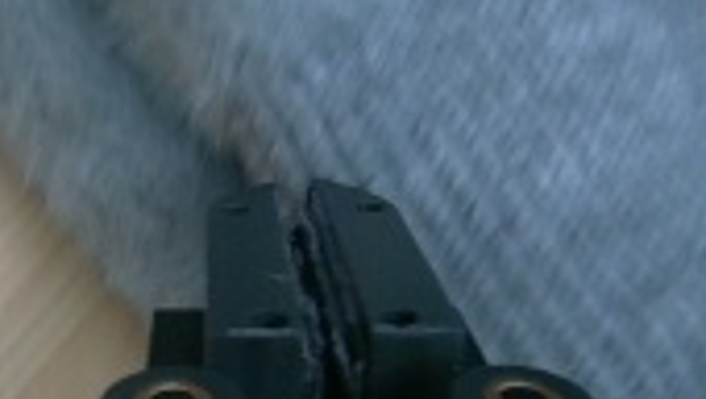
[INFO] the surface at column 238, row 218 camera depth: 10.5 centimetres.
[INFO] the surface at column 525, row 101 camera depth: 12.8 centimetres.
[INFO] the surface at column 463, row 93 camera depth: 12.6 centimetres.
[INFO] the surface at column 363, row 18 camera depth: 12.5 centimetres.
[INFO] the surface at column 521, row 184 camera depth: 12.3 centimetres.
